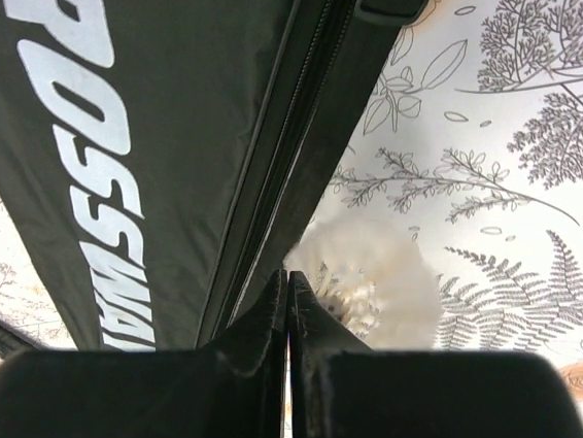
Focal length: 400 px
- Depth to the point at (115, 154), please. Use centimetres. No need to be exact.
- The point at (115, 154) sits about 21cm away.
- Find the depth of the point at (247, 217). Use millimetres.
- The camera is 210mm from the point at (247, 217).
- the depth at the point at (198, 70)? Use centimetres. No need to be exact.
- 16cm.
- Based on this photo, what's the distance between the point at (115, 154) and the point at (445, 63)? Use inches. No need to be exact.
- Approximately 6in.
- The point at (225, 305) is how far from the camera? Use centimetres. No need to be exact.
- The depth is 27cm.
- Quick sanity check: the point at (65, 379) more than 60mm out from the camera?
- No
